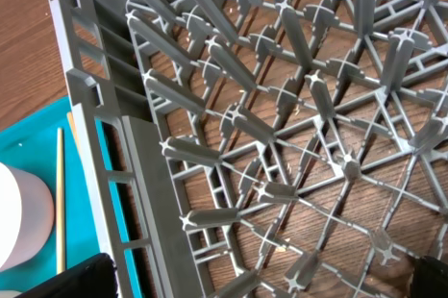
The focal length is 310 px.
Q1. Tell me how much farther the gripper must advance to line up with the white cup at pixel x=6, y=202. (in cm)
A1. 18.1 cm

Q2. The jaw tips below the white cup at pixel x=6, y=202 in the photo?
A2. Yes

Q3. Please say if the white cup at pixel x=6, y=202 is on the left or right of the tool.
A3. Left

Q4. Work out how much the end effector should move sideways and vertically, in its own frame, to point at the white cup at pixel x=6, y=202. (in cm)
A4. Left by 25.0 cm, down by 9.3 cm

